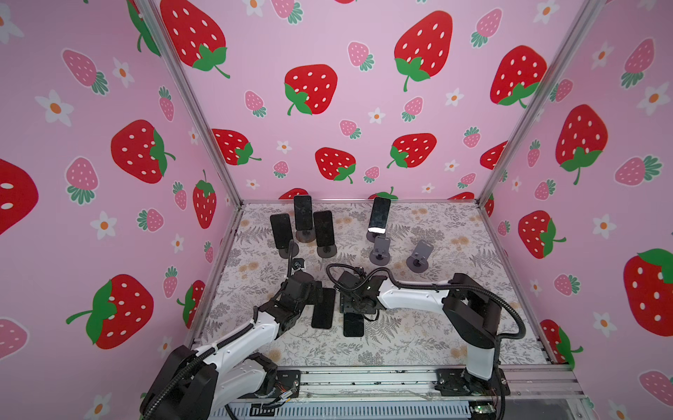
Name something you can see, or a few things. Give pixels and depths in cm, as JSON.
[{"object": "grey stand", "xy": [423, 249], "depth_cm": 95.1}, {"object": "grey stand", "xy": [371, 235], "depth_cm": 110.6}, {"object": "green edged black phone", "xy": [378, 221], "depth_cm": 103.4}]
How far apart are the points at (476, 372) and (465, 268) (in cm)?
45.1
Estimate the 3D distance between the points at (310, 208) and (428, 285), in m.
0.598
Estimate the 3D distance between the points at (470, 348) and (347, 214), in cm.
75.7
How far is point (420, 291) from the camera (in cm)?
55.5
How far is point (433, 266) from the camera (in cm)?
101.3
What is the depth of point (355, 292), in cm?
69.4
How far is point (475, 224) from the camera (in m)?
1.155
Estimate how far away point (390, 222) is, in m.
1.159
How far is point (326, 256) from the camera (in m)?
1.042
